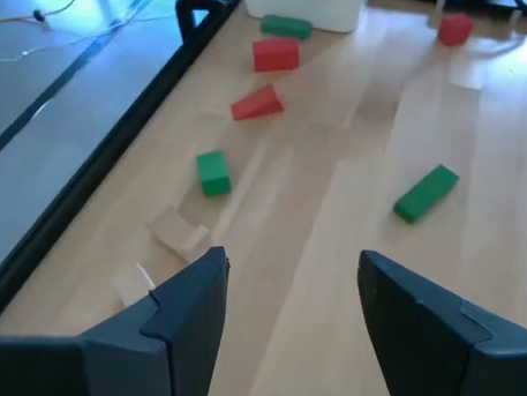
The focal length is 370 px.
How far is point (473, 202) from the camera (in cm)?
38.7
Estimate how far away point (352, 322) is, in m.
0.325
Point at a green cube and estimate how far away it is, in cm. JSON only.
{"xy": [212, 159], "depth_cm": 42.0}
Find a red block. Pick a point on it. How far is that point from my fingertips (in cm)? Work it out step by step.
Where the fingertips would meet: at (295, 268), depth ~ 11.0 cm
Red block: at (276, 52), depth ~ 50.7 cm
Ahead = object depth - fingertip depth = 50.7 - 11.0 = 39.7 cm
Right of the fingertips ~ 1.1 cm
Down from the fingertips ~ -22.3 cm
Total distance = sqrt(ahead**2 + right**2 + down**2) = sqrt(39.7**2 + 1.1**2 + (-22.3)**2) = 45.5 cm
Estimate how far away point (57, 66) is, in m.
2.028
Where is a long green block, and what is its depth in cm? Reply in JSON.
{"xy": [430, 191], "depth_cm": 38.4}
